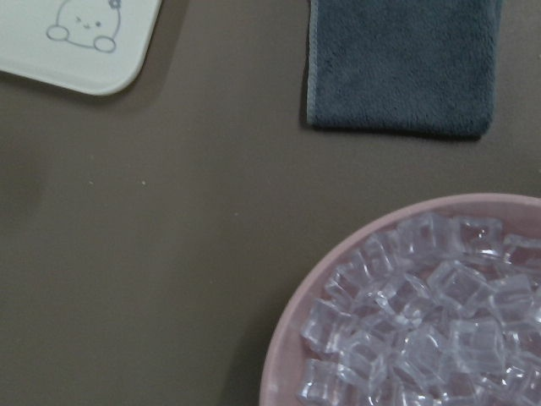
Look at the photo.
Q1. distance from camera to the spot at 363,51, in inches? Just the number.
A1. 10.6

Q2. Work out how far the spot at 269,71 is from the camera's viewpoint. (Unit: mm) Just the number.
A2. 286

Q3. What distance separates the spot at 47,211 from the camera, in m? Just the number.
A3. 0.304

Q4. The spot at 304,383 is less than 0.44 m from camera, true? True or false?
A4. True

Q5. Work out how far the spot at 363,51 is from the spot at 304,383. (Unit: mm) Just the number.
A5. 219

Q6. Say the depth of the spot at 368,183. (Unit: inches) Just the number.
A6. 10.8

